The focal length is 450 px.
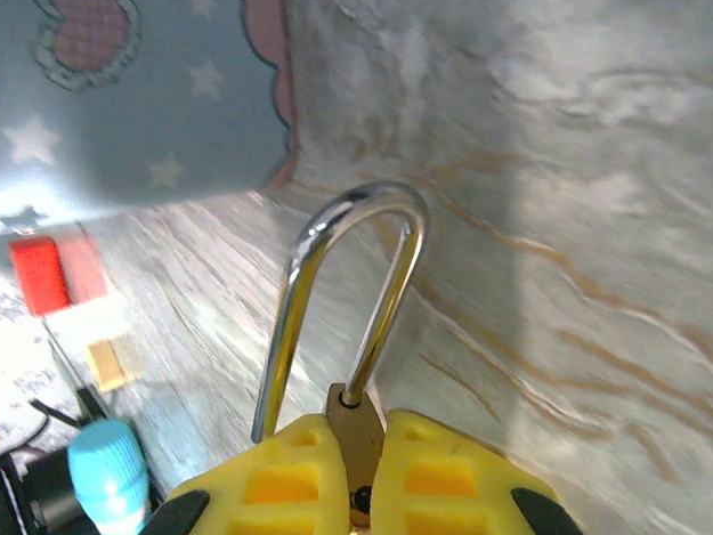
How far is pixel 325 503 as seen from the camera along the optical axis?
0.06m

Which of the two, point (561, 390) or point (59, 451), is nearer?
point (561, 390)

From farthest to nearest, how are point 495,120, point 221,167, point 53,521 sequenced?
1. point 53,521
2. point 221,167
3. point 495,120

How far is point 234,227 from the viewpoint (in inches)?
4.55

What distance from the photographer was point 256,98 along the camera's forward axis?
0.264 ft

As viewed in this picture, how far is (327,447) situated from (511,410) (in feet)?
0.10

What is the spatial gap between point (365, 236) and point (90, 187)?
4.5 centimetres

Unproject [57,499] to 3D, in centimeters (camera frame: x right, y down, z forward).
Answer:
(-24.4, 18.9, 35.8)

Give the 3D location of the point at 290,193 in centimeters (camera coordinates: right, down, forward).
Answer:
(-1.4, -1.6, 9.4)

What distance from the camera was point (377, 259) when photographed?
80mm

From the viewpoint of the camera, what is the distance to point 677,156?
4.5 centimetres

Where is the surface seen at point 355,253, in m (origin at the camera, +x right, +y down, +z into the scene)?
(0.000, -0.003, 0.084)

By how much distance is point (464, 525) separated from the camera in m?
0.06

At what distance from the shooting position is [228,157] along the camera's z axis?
8.1cm

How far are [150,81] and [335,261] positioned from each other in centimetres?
4.4

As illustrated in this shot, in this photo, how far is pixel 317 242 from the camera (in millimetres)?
65

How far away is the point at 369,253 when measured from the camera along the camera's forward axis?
0.268 ft

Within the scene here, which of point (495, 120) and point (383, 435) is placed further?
point (383, 435)

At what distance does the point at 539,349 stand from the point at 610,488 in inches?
0.83

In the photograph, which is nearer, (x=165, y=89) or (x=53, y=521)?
(x=165, y=89)

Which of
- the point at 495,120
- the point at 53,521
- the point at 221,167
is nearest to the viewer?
the point at 495,120

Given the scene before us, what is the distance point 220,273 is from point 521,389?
9.1 centimetres

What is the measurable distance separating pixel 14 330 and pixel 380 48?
0.72m
